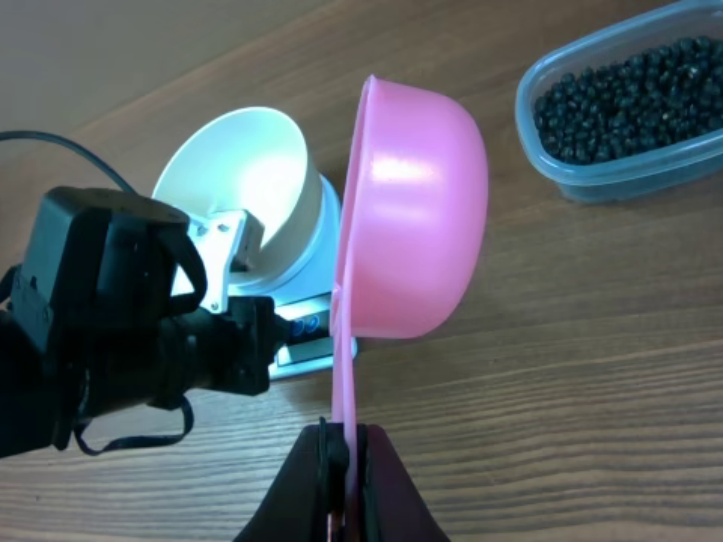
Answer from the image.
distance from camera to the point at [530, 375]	36.0 centimetres
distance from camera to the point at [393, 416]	38.9 centimetres
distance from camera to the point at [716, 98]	33.2 centimetres
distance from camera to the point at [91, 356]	24.4 centimetres
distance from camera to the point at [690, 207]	36.0 centimetres
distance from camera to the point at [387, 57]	54.3 centimetres
